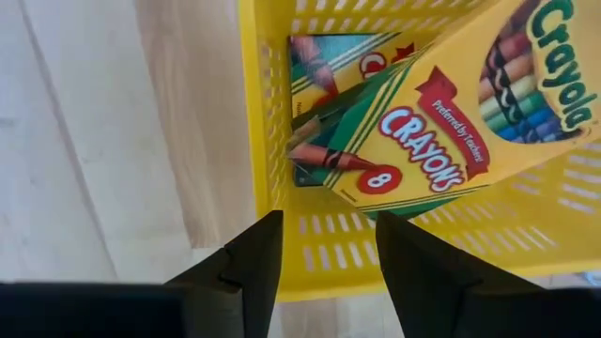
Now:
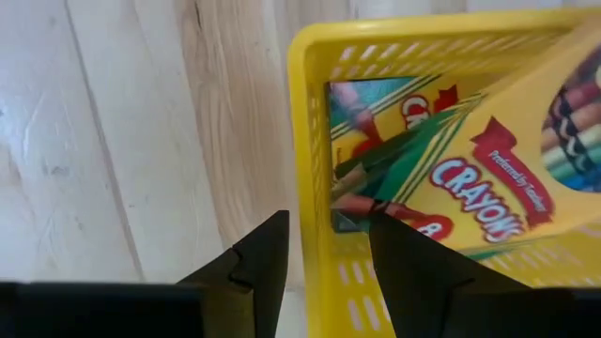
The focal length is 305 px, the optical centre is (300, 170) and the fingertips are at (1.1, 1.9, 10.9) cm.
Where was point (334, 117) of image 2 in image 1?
[295, 72]
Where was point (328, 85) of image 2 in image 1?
[288, 40]
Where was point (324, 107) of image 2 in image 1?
[285, 62]
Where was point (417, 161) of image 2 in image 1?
[367, 110]
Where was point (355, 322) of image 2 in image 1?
[308, 265]
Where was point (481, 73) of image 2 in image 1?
[436, 32]
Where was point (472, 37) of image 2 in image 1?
out of view
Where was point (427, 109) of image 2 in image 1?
[385, 66]
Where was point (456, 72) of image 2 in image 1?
[414, 31]
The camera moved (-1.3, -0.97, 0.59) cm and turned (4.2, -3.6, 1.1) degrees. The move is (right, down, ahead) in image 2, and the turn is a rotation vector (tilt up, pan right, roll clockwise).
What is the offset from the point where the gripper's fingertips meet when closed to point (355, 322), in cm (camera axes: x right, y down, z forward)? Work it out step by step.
Match in image 1: (308, 265)
Lens distortion: small
With the camera's turn undone = (308, 265) rotated by (-4.2, 3.6, -1.1) degrees = (330, 290)
Shift in y = 290 - 322 = -32 px
Pixels from centre = 290 - 170 = 120 px
Depth = (focal length · move down - pixels from centre · move ahead) / shift = (305 · (-0.97) - 120 · 0.59) / (-32) = (-295.85 - 70.8) / (-32) = -366.65 / (-32) = 11.5 cm
Right of the camera = (x - centre x) · depth / focal length = (355 - 300) · 11.5 / 305 = 2.1 cm
Down from the camera = (y - centre y) · depth / focal length = (322 - 170) · 11.5 / 305 = 5.7 cm
Offset = (right, down, depth) - fingertips = (2.1, 5.7, 11.5) - (1.1, 1.9, 10.9) = (1.0, 3.8, 0.6) cm
Is that point where the fingertips would close? no
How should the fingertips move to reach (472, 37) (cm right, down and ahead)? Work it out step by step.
Match in image 1: out of view, so can't triangulate
Depth by eye ≈ 9.0 cm
Right of the camera = (x - centre x) · depth / focal length = (472 - 300) · 9.0 / 305 = 5.1 cm
Down from the camera = (y - centre y) · depth / focal length = (37 - 170) · 9.0 / 305 = -3.9 cm
Offset = (right, down, depth) - fingertips = (5.1, -3.9, 9.0) - (1.1, 1.9, 10.9) = (4.0, -5.8, -1.9) cm
Is that point where the fingertips would close? no
